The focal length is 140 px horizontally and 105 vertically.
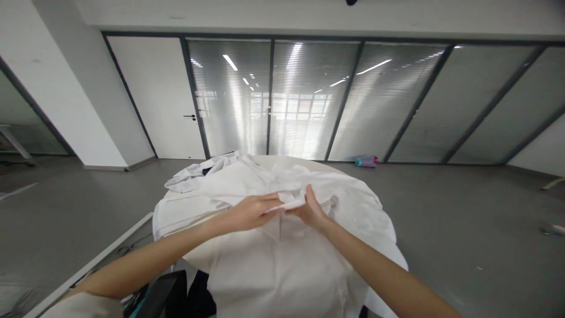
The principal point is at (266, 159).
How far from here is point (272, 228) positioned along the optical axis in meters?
0.35

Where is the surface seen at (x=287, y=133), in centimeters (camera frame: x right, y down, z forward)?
(75.6, -123.8, 506.2)

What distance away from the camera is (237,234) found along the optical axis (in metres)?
0.34

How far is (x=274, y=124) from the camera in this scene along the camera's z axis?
195.07 inches

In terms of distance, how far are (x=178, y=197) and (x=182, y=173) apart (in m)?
0.21

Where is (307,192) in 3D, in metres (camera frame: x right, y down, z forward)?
(0.106, 0.112, 0.356)

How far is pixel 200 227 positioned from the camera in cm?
25.9

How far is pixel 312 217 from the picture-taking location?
0.34 meters

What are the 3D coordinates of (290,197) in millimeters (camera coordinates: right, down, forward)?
(62, 132, 361)

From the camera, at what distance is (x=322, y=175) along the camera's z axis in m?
0.65

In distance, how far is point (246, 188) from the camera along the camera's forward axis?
0.40 m

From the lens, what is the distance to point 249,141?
563.0cm

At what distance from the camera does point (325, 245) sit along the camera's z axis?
324 mm
